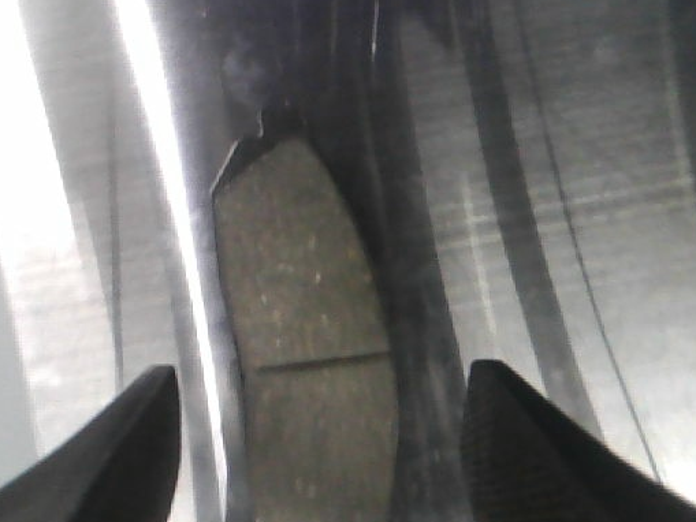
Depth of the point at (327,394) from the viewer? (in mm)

154 millimeters

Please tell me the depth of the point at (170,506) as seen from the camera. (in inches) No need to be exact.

4 inches

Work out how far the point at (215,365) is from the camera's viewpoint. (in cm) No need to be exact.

16 centimeters

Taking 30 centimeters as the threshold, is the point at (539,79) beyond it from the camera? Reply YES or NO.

NO

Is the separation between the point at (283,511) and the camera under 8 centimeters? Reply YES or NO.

NO

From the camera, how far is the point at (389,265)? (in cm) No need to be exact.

16 centimeters

